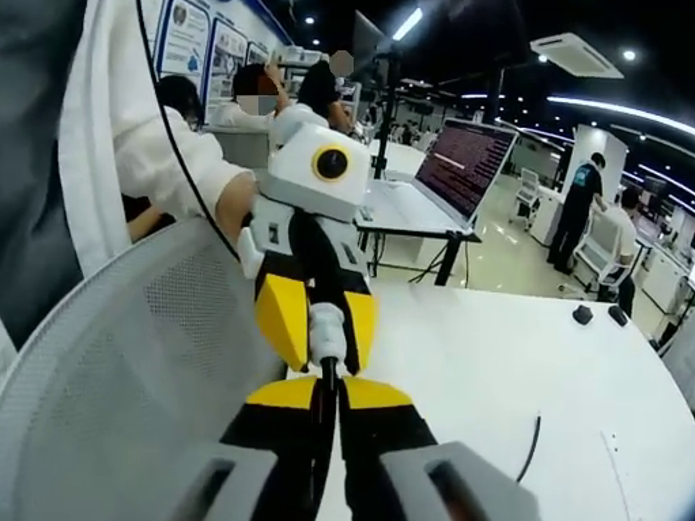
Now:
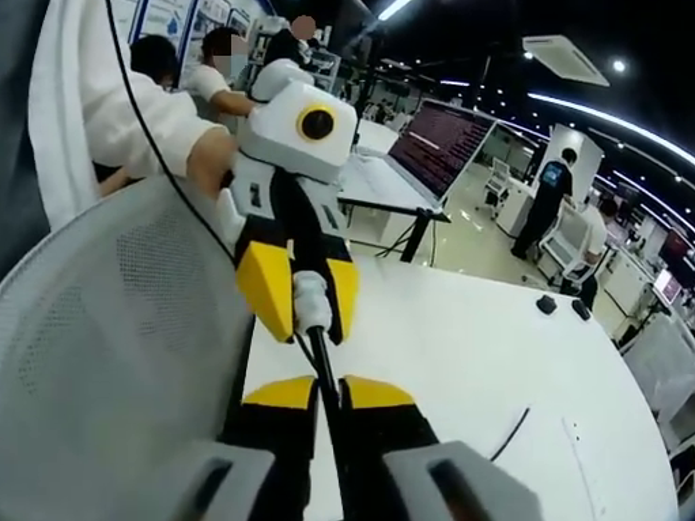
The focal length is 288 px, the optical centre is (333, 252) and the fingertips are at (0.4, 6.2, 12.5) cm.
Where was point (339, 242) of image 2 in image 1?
[357, 277]
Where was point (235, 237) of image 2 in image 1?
[255, 272]
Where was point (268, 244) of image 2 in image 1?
[286, 277]
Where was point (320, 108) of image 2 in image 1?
[333, 147]
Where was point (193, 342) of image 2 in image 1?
[228, 370]
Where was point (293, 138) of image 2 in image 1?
[309, 178]
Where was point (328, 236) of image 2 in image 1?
[346, 271]
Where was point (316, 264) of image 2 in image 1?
[334, 297]
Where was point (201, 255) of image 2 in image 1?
[233, 286]
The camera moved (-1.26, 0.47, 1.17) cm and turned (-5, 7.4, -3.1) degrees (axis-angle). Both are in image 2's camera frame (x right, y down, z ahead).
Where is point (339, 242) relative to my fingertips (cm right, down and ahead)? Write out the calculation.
Same point in image 1: (357, 277)
Lens distortion: small
With the camera's turn undone = (357, 277) rotated by (5, -7.4, 3.1) degrees = (319, 252)
Disparity in x = 319 − 339 = -20 px
Pixels from centre = 319 − 333 = -14 px
Depth = (focal length × move right − pixels from centre × move ahead) / disparity = (288 × (-1.26) − (-14) × 1.17) / (-20) = (-362.88 − (-16.38)) / (-20) = -346.5 / (-20) = 17.3 cm
Right of the camera = (x − centre x) × depth / focal length = (339 − 333) × 17.3 / 288 = 0.4 cm
Down from the camera = (y − centre y) × depth / focal length = (242 − 252) × 17.3 / 288 = -0.6 cm
Offset = (right, down, depth) − fingertips = (0.4, -0.6, 17.3) − (0.4, 6.2, 12.5) = (0.0, -6.8, 4.8) cm
Would closing now pinch that exact spot? no
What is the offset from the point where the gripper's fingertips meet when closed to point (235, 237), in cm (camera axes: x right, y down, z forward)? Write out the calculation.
Same point in image 1: (255, 272)
Lens distortion: too large to triangulate
Depth ≈ 14.1 cm
Right of the camera ≈ -5.0 cm
Down from the camera ≈ -0.8 cm
Offset = (right, down, depth) − fingertips = (-5.0, -0.8, 14.1) − (0.4, 6.2, 12.5) = (-5.4, -7.0, 1.6) cm
Would closing now pinch that exact spot? no
